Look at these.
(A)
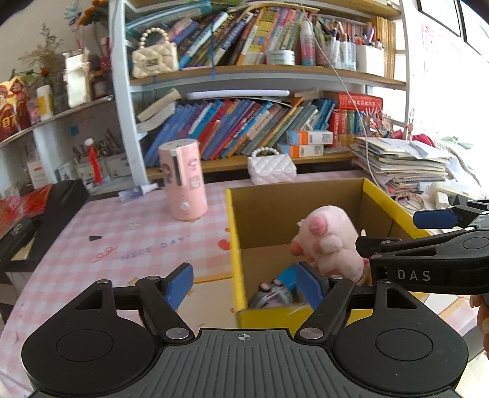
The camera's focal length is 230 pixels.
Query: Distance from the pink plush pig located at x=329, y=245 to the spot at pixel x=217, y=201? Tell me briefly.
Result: Estimated: 35.4 centimeters.
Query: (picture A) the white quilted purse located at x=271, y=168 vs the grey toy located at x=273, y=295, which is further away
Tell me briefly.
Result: I'd go with the white quilted purse.
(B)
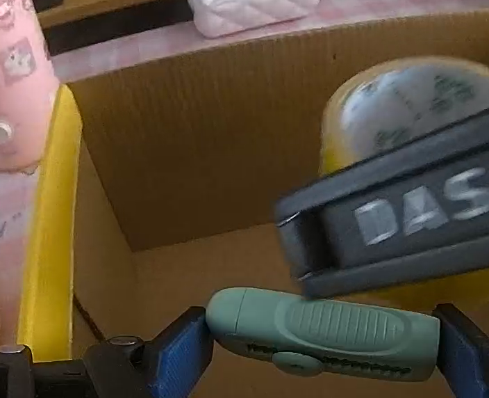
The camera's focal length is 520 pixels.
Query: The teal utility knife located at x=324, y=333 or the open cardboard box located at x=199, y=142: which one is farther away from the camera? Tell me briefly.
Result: The open cardboard box, I'd say.
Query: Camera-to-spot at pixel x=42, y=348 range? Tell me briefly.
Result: Maybe 13.3 centimeters.
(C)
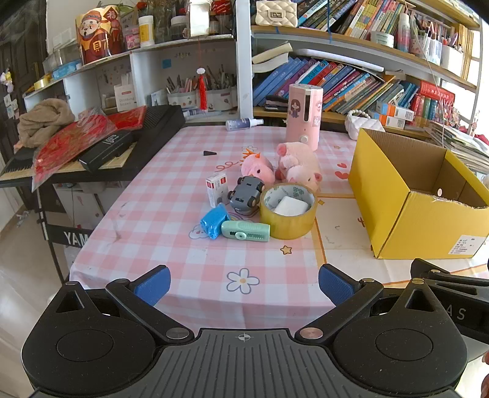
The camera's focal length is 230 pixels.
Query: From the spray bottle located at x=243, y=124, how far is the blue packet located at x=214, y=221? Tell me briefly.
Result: Straight line: 43.7 centimeters.
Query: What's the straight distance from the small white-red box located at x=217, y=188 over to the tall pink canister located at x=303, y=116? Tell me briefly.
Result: Close to 28.0 centimeters.
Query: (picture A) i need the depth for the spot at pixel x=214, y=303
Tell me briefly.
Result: Looks like 29.7 centimeters.
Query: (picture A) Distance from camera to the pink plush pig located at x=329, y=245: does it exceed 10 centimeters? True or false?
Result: true
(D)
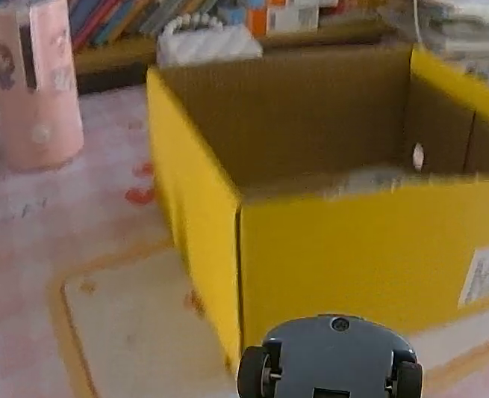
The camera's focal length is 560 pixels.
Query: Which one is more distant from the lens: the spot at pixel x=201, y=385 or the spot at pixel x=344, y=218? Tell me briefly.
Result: The spot at pixel x=201, y=385 is farther.
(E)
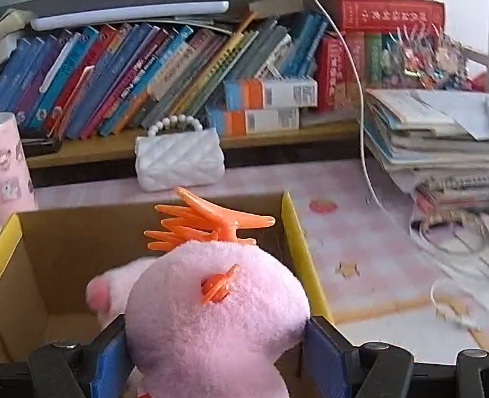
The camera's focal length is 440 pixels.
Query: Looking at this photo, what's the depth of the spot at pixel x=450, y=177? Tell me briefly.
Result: It's roughly 54.2 centimeters from the lens.
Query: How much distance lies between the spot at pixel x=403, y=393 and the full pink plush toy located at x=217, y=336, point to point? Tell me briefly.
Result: Best guess: 5.2 centimeters.
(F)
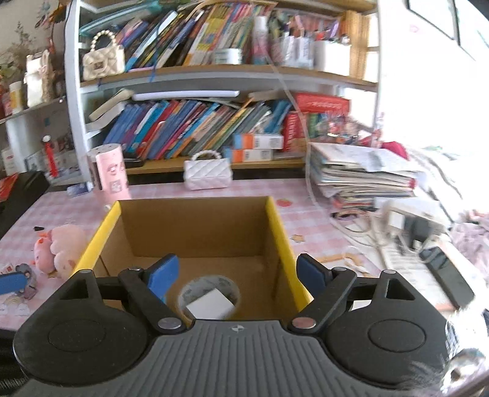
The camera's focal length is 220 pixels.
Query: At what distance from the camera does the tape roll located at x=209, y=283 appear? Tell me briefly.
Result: Maybe 30.0 centimeters.
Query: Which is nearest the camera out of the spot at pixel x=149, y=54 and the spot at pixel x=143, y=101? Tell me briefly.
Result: Closer: the spot at pixel x=149, y=54
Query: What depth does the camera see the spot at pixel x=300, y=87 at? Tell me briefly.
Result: 78.4 centimeters, roughly.
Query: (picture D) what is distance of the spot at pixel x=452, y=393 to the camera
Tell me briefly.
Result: Close to 28.9 centimeters.
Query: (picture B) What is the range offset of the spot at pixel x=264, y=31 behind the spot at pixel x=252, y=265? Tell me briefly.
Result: Close to 19.4 centimeters.
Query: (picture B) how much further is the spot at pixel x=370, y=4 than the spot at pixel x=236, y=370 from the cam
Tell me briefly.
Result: By about 26.7 centimeters.
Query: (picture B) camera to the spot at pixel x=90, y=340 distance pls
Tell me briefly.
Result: The camera is 18.3 centimeters from the spot at pixel x=90, y=340.
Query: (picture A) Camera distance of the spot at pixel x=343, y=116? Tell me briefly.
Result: 72.1 centimeters from the camera.
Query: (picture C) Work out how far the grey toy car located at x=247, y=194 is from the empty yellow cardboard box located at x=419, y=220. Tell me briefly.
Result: 24.7 centimeters
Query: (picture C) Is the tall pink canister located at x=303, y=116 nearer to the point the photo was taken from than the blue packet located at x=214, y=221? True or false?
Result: false
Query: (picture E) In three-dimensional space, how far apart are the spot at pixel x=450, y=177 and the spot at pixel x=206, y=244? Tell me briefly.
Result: It's about 50.1 centimeters.
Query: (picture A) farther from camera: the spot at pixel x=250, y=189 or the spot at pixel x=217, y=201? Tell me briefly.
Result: The farther one is the spot at pixel x=217, y=201.
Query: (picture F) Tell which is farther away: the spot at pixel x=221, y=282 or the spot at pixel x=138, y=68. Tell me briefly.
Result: The spot at pixel x=138, y=68 sits farther back.
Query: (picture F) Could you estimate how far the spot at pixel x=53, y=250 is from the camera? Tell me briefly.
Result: I'd estimate 29.5 centimeters.
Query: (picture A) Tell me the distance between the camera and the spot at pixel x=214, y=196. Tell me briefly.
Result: Roughly 58.2 centimeters from the viewpoint.
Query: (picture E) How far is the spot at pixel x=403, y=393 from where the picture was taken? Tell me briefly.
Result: Estimated at 7.3 centimeters.
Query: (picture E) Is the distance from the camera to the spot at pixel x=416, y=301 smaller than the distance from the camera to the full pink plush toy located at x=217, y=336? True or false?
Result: false
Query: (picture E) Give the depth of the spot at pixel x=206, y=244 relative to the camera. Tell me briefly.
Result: About 12.7 centimeters.
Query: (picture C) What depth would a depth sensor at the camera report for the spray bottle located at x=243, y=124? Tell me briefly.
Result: 65.5 centimeters, roughly.
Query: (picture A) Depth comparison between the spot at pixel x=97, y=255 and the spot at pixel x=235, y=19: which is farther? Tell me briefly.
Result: I think the spot at pixel x=235, y=19.
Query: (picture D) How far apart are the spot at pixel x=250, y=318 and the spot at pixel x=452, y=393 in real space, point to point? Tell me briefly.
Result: About 12.7 centimeters apart.
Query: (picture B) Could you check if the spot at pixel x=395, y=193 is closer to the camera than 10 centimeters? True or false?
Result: true
